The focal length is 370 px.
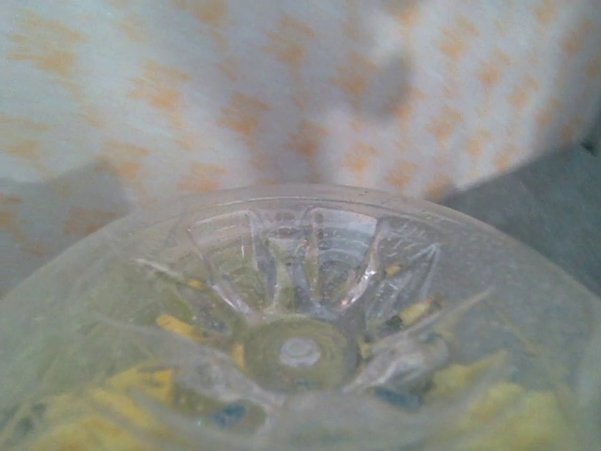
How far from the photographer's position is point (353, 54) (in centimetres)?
42.2

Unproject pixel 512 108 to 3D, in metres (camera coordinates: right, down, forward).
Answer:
(0.344, -0.187, 0.582)

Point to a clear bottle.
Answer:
(300, 301)

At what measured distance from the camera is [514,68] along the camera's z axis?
527mm

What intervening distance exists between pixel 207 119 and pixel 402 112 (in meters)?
0.27

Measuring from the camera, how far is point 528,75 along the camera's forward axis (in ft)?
1.80

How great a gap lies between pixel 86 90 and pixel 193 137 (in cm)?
11.2

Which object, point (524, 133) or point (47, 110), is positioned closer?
point (47, 110)

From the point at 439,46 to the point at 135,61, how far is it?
0.36 metres

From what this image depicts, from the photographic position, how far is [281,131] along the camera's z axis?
0.45 meters

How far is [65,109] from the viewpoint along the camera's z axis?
1.145 feet

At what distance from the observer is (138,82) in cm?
35.7

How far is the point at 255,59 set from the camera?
1.263ft

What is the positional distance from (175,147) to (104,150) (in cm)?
7.2

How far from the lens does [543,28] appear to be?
0.50 metres

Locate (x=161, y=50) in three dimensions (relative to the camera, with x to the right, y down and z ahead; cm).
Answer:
(-12.7, -16.6, 34.6)

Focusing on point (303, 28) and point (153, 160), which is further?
point (153, 160)

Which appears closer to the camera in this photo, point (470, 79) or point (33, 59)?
point (33, 59)
